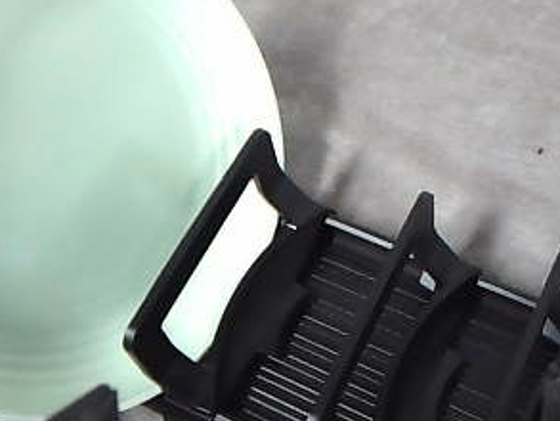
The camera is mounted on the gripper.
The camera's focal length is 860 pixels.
Operator: What's the distance to the point at (106, 131) from the camera position?
[A] 170.6 cm
[B] 103.0 cm
[C] 62.1 cm
[D] 37.5 cm
Robot: D
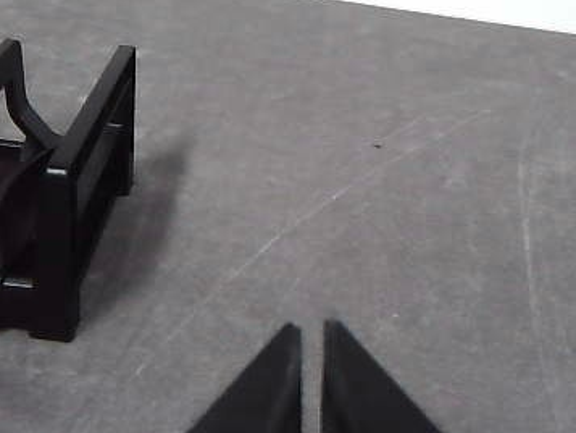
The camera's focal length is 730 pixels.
Operator: What's the distance to the point at (226, 191) from the camera position?
[A] 40.0 cm
[B] 26.4 cm
[C] 60.6 cm
[D] 17.4 cm
Robot: A
